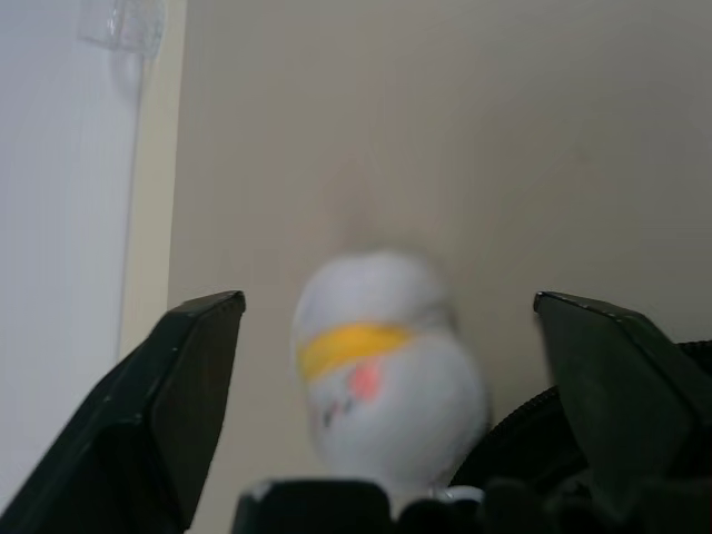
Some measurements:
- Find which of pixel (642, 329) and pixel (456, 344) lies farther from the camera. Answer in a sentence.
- Out of pixel (642, 329) and pixel (456, 344), the one further from the camera is pixel (456, 344).
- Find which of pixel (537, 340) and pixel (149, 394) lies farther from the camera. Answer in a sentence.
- Out of pixel (537, 340) and pixel (149, 394), the one further from the camera is pixel (537, 340).
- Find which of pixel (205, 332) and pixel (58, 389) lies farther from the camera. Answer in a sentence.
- Out of pixel (205, 332) and pixel (58, 389), the one further from the camera is pixel (58, 389).
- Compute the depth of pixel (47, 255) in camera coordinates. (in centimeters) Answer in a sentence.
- The scene depth at pixel (47, 255) is 47.9 cm.
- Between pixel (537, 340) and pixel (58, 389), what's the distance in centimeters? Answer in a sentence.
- The segment joining pixel (537, 340) and pixel (58, 389) has a length of 54.0 cm.
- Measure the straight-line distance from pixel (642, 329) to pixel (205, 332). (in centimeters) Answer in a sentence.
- A straight line from pixel (642, 329) to pixel (205, 332) would be 7.3 cm long.
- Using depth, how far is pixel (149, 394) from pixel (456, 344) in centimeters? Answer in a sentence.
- The actual distance between pixel (149, 394) and pixel (456, 344) is close to 7.7 cm.
